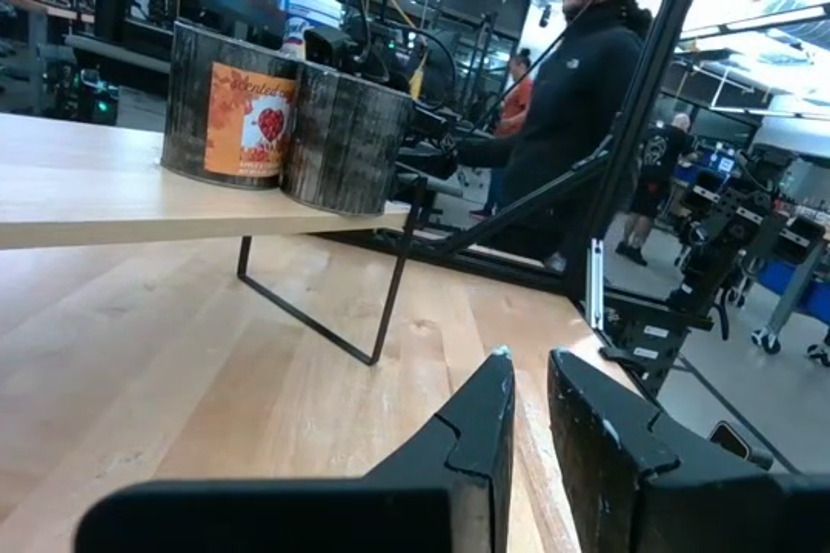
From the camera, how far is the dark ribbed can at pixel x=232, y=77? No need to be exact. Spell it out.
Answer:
Three hundred millimetres
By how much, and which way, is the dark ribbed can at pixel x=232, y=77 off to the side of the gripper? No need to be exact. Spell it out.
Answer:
Left by one hundred sixty-one millimetres
